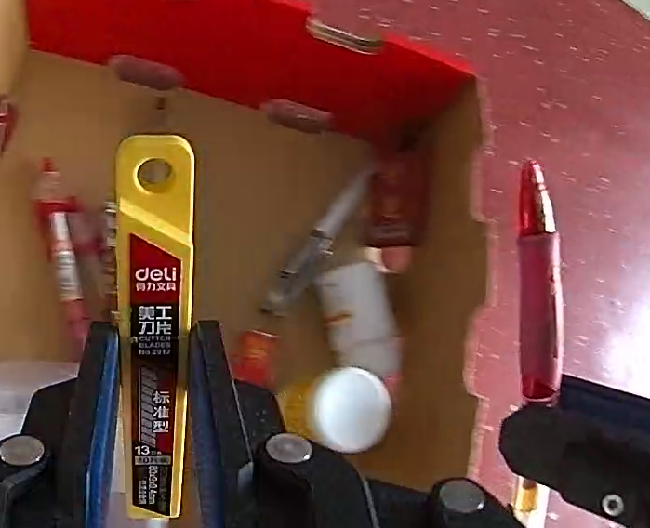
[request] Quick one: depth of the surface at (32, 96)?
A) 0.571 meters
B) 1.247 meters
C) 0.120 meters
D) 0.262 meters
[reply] D)
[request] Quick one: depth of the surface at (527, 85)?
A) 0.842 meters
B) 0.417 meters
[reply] B)
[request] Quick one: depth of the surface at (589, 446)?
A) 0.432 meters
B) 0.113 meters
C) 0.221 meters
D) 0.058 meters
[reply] B)
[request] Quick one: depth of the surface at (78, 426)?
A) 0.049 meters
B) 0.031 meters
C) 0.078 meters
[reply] C)
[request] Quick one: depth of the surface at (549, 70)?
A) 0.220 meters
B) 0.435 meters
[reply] B)
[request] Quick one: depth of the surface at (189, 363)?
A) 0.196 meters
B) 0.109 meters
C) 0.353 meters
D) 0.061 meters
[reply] B)
